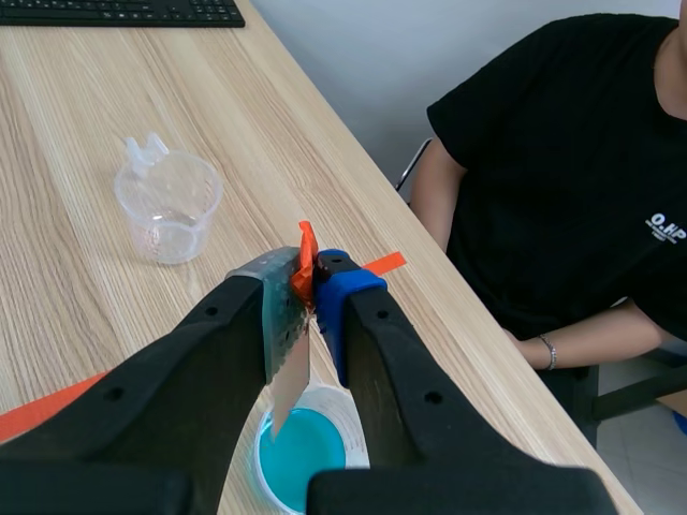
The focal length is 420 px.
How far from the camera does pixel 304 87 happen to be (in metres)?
0.672

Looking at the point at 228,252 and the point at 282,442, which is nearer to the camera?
the point at 282,442

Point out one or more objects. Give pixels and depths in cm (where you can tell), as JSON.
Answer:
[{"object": "blue beaker", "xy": [303, 460]}, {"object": "tag", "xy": [305, 261], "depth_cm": 12.5}, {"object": "strip", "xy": [290, 376]}]

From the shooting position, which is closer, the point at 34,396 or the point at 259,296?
the point at 259,296

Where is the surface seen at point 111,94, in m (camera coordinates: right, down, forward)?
(-0.309, -0.208, 0.537)

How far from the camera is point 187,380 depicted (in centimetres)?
7.3

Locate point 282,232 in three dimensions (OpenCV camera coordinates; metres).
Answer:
(-0.081, -0.028, 0.507)

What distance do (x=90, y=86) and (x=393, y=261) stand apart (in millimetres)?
449

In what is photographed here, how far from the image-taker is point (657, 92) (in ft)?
1.678

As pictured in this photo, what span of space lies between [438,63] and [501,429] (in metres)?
0.701

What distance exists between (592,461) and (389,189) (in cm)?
41.7

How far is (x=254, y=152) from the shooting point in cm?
56.3

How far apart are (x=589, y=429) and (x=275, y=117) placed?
1.272 meters

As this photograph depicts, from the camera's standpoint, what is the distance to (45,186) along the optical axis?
17.34 inches

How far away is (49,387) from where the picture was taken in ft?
1.135

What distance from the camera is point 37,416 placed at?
332 mm

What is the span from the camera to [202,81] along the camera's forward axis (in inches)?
23.83

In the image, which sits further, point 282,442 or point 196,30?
point 196,30
